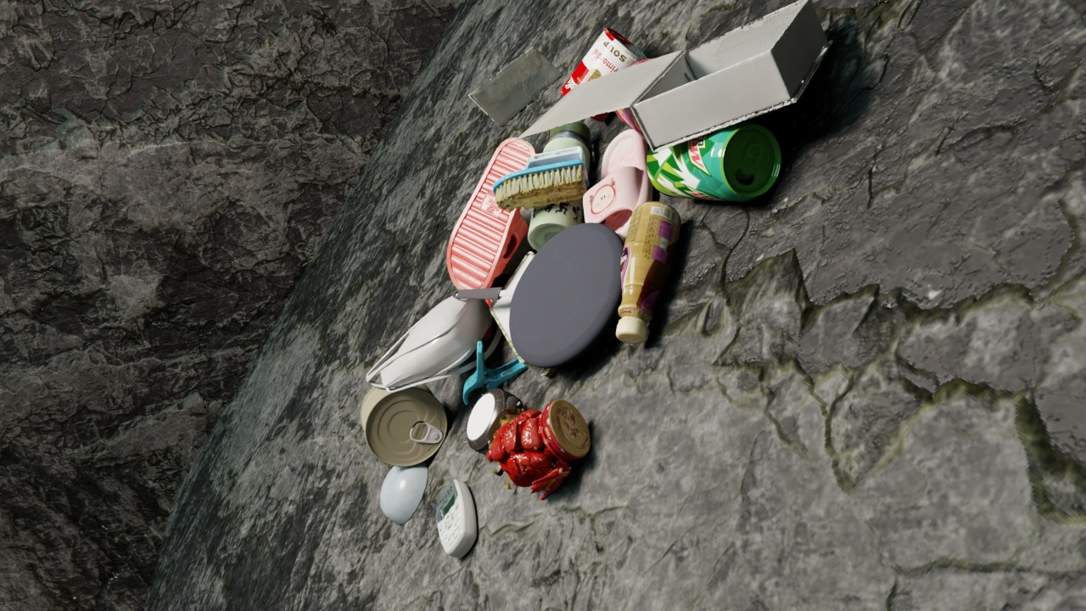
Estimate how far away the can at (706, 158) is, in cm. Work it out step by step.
Edges: (653, 187), (781, 150)
True size across the view: about 14.5 cm
Size in the image = sqrt((781 - 653)^2 + (187 - 150)^2) = 133 px
Focal length: about 780 px
Distance = focal length * true size / size in the image = 780 * 14.5 / 133 = 85.0 cm
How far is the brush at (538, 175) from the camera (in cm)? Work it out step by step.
Edges: (492, 188), (587, 172)
True size across the view: about 13.6 cm
Size in the image = sqrt((587 - 492)^2 + (188 - 172)^2) = 96 px
Distance = focal length * true size / size in the image = 780 * 13.6 / 96 = 110.5 cm
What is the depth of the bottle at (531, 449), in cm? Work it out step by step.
Edges: (576, 407), (508, 484)
True size across the view: about 11.7 cm
Size in the image = sqrt((576 - 508)^2 + (484 - 407)^2) = 103 px
Distance = focal length * true size / size in the image = 780 * 11.7 / 103 = 88.6 cm
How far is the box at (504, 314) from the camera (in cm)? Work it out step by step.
Edges: (527, 252), (549, 377)
True size across the view: about 17.7 cm
Size in the image = sqrt((549 - 527)^2 + (377 - 252)^2) = 127 px
Distance = focal length * true size / size in the image = 780 * 17.7 / 127 = 108.7 cm
